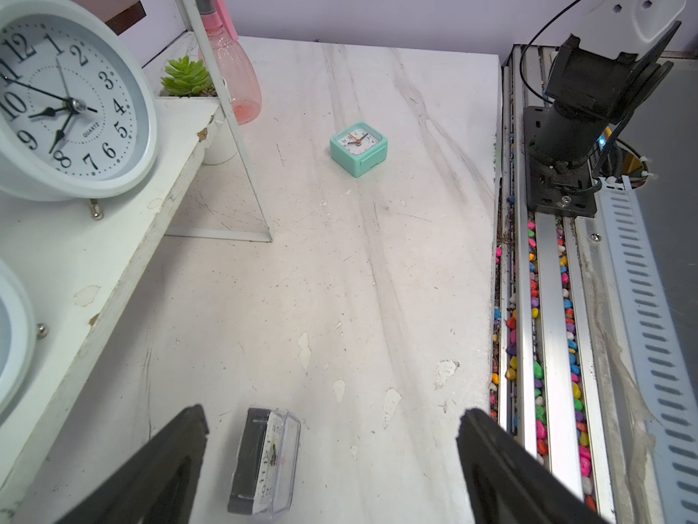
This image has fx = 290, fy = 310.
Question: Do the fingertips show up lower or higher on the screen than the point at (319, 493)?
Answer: higher

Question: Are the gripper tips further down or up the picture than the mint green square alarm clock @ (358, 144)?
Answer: down

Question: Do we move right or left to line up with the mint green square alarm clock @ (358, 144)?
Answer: right

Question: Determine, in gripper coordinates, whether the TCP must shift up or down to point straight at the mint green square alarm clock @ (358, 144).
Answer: up

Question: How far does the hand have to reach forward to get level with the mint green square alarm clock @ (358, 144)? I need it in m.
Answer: 0.370 metres

